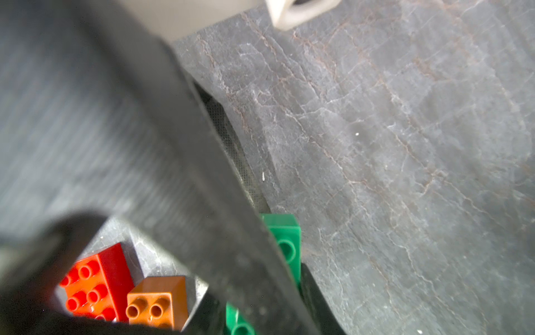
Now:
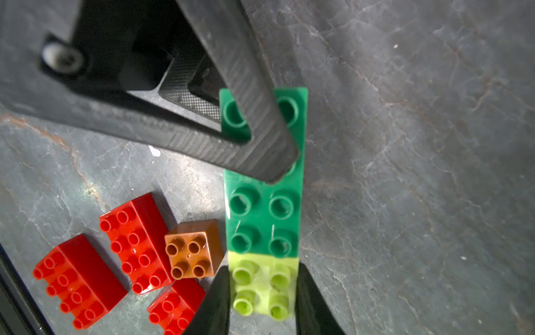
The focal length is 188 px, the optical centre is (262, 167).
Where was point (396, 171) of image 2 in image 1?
[357, 242]
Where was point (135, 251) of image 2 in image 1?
[92, 310]
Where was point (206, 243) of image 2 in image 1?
[170, 305]
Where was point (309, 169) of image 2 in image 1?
hidden
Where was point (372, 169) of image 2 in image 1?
[336, 239]
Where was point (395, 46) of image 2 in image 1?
[357, 134]
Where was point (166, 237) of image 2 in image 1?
[129, 296]
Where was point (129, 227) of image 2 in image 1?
[90, 283]
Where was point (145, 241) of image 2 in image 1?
[105, 298]
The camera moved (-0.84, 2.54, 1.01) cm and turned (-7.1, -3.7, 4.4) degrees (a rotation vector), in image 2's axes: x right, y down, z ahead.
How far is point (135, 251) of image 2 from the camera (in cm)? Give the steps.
Match in image 1: (92, 310)
Lens distortion: small, but non-square pixels can throw off triangulation
Estimated depth ≈ 13.7 cm
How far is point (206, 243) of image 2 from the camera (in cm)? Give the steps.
Match in image 1: (170, 305)
Lens distortion: small, but non-square pixels can throw off triangulation
Estimated depth ≈ 13.0 cm
